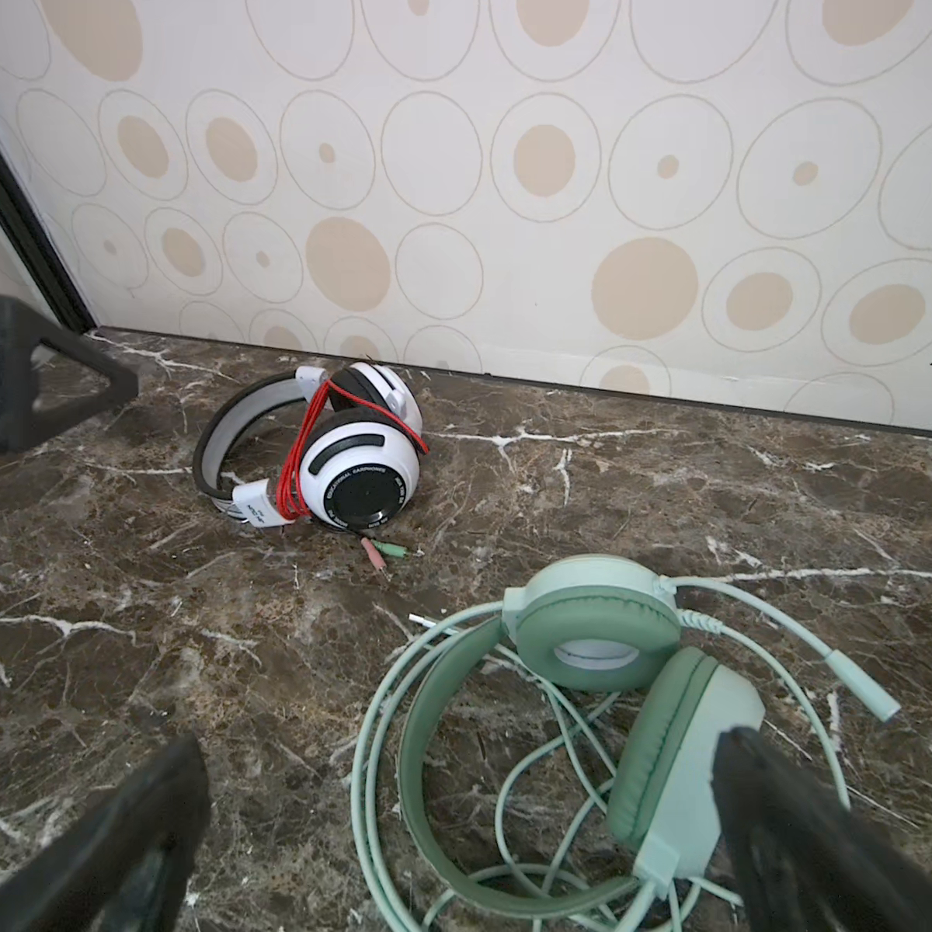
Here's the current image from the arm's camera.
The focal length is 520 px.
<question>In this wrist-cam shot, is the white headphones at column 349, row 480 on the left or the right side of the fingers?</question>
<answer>left</answer>
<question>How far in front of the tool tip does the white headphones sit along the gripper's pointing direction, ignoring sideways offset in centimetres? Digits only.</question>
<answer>29.2</answer>
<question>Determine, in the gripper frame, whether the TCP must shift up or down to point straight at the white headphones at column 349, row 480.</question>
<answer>down</answer>
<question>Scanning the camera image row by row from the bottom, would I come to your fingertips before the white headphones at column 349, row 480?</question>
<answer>yes</answer>
